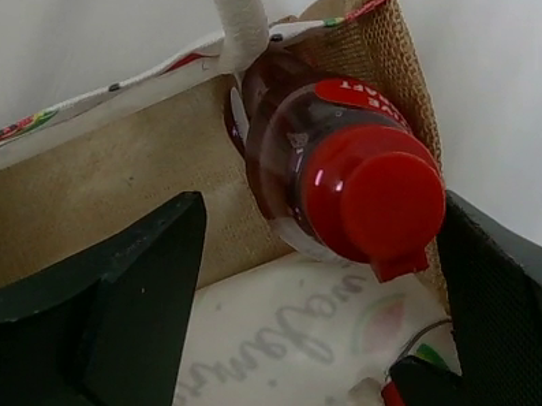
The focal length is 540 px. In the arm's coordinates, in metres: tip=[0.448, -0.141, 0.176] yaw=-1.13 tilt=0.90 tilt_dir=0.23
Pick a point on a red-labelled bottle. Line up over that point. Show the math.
Red-labelled bottle: pixel (346, 183)
Going straight down, the gripper lands at: (314, 204)
Error right in the image ≈ -0.006 m (as if seen from straight overhead; perspective puts the point's pixel right of the landing spot)
Error up in the image ≈ 0.011 m
Image right, in the arm's axes = (cos(yaw), sin(yaw)) = (cos(-1.13), sin(-1.13)) = (0.427, -0.904)
Image up, in the arm's axes = (-sin(yaw), cos(yaw)) = (0.904, 0.427)
Move = error right × image right + error up × image up = -0.006 × (0.427, -0.904) + 0.011 × (0.904, 0.427) = (0.007, 0.010) m
Target = tip + move = (0.448, -0.141) + (0.007, 0.010) = (0.455, -0.131) m
Length of the move = √(0.007² + 0.010²) = 0.012 m
Lined up before the move (within 0.02 m)? 0.012 < 0.02, so yes
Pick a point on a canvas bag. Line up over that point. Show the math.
Canvas bag: pixel (21, 197)
Going straight down, the gripper lands at: (314, 204)
Error right in the image ≈ -0.118 m
Error up in the image ≈ -0.011 m
Image right, in the arm's axes = (cos(yaw), sin(yaw)) = (cos(-1.13), sin(-1.13)) = (0.427, -0.904)
Image up, in the arm's axes = (-sin(yaw), cos(yaw)) = (0.904, 0.427)
Move = error right × image right + error up × image up = -0.118 × (0.427, -0.904) + (-0.011) × (0.904, 0.427) = (-0.060, 0.102) m
Target = tip + move = (0.448, -0.141) + (-0.060, 0.102) = (0.388, -0.039) m
Length of the move = √((-0.060)² + 0.102²) = 0.118 m
Lined up before the move (within 0.02 m)? 0.118 ≥ 0.02, so no
